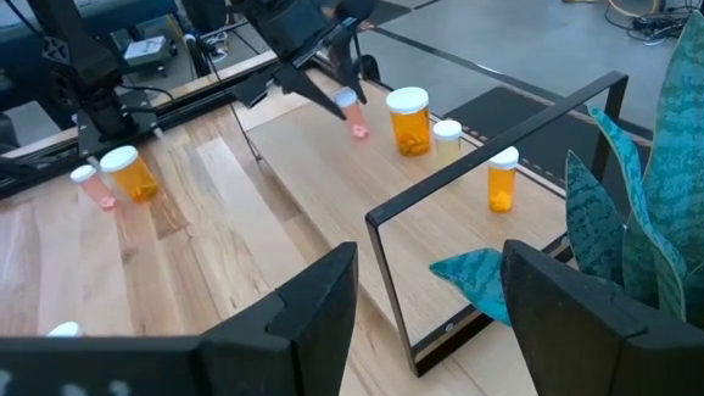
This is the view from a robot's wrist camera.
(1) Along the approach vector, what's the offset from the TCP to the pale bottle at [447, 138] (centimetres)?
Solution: About 27.8 centimeters.
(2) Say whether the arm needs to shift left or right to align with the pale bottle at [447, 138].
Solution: Right, judging by the image.
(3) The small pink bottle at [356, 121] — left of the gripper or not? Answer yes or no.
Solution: yes
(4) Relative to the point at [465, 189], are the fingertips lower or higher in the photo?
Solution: In the photo, the fingertips appear lower than the point at [465, 189].
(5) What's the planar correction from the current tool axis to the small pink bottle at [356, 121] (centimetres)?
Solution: It's 5.9 centimeters to the left and 3.5 centimeters down.
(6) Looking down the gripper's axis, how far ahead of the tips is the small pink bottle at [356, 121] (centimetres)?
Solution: I'd say 38.6 centimeters.
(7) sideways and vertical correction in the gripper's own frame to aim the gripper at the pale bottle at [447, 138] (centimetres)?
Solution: Aligning the claw with the pale bottle at [447, 138] in the gripper frame takes 3.9 centimeters to the right and 3.1 centimeters down.
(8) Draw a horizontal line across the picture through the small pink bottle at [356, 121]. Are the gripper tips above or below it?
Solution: In the picture, the gripper tips are below the small pink bottle at [356, 121].
